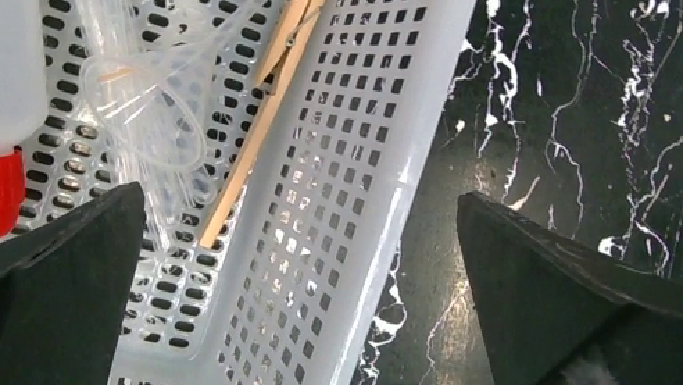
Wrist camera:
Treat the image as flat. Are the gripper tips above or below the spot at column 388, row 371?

above

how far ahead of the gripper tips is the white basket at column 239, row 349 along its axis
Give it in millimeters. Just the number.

10

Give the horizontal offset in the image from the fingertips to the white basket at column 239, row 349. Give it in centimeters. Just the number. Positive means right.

-3.4

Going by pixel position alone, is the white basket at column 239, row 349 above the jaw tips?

no

